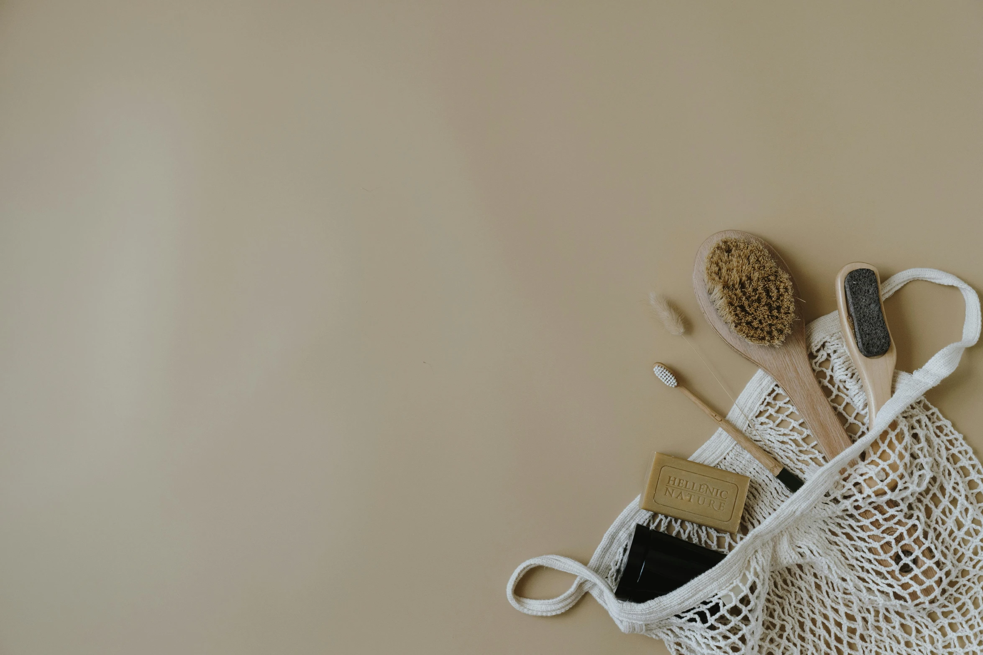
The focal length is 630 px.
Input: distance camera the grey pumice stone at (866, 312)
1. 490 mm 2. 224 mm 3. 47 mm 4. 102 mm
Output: 1. 490 mm
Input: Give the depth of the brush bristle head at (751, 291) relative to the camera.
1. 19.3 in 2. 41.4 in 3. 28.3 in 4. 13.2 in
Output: 1. 19.3 in
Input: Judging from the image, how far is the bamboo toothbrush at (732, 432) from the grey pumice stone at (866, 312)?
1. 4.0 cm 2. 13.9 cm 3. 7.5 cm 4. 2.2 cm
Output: 2. 13.9 cm
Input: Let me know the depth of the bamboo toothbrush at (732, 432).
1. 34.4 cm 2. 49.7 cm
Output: 2. 49.7 cm
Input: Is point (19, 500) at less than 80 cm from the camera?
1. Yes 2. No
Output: 1. Yes
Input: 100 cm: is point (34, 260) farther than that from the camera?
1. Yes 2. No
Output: 2. No
